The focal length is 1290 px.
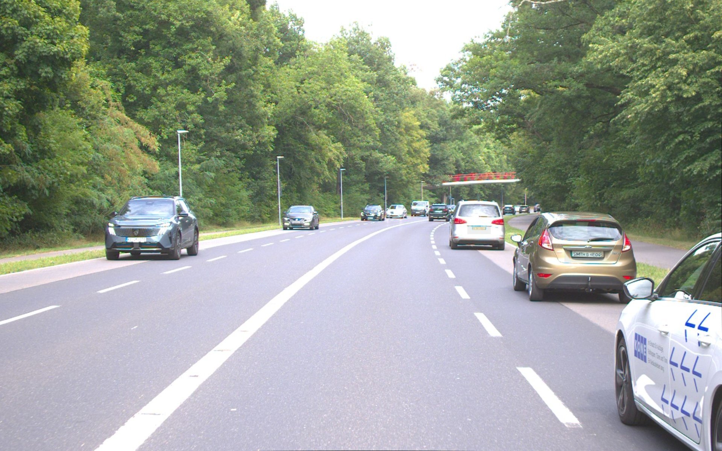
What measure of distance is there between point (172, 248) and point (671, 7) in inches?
751

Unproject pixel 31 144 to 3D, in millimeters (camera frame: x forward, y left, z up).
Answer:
(46758, 11884, 2761)

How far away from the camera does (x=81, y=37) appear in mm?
40004

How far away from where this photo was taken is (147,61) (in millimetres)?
73275

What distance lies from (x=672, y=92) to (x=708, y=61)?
4.99 ft

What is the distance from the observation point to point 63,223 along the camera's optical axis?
1987 inches

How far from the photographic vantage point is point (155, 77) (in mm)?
72500

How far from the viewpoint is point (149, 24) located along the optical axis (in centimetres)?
7186

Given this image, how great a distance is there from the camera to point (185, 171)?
6944 centimetres

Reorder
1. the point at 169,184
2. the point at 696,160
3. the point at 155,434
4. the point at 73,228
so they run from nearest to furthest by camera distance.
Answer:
the point at 155,434 → the point at 696,160 → the point at 73,228 → the point at 169,184

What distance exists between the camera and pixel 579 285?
19.4 metres

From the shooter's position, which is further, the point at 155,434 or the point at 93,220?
the point at 93,220

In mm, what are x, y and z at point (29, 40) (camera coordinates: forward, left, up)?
(39369, 10058, 5487)

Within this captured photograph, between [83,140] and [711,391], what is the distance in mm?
45550

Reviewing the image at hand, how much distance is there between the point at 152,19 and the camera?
7179cm

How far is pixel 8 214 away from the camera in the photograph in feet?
144

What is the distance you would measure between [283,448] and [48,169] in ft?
131

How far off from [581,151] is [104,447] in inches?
2880

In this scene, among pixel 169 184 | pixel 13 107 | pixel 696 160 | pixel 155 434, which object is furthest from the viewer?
pixel 169 184

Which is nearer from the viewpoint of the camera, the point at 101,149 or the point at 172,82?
the point at 101,149

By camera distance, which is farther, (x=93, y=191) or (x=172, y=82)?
(x=172, y=82)

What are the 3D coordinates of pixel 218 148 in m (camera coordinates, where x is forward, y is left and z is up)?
(79.61, 8.66, 4.47)

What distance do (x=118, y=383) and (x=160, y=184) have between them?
199 ft
